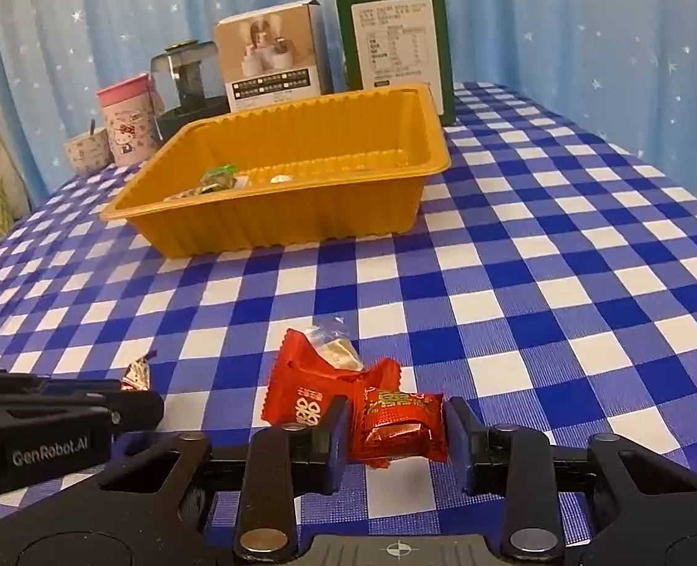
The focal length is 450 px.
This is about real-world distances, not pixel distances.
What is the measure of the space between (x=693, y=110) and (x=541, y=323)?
2.767ft

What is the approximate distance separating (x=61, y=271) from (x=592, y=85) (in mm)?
896

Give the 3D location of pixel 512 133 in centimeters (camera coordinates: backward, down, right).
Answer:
(-48.0, -17.1, 18.2)

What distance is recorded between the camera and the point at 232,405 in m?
0.232

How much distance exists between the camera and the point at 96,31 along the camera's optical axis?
0.879 meters

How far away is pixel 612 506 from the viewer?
0.060m

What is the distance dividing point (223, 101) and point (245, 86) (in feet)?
0.264

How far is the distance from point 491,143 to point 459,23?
0.403 metres

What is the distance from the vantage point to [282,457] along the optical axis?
3.18 inches

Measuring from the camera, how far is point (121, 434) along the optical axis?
148mm

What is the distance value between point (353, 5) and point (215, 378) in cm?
42.8

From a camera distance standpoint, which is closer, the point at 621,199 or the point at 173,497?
the point at 173,497

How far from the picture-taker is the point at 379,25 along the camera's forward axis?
47.1cm

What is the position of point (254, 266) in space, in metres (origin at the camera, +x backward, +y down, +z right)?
(-0.343, -0.013, -0.071)

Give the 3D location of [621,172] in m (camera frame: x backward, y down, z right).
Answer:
(-0.381, -0.110, 0.261)

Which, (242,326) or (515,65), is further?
(515,65)

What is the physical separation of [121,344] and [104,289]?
9.2cm

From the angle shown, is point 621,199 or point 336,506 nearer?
point 336,506

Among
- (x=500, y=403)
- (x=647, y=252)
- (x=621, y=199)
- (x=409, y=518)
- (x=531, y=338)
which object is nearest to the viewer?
(x=409, y=518)

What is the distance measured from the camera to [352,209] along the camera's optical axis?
1.074ft

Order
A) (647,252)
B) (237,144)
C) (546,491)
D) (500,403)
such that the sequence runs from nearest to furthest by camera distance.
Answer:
1. (546,491)
2. (500,403)
3. (647,252)
4. (237,144)

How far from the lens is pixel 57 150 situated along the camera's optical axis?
3.707 feet

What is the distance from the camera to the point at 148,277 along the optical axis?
361 mm
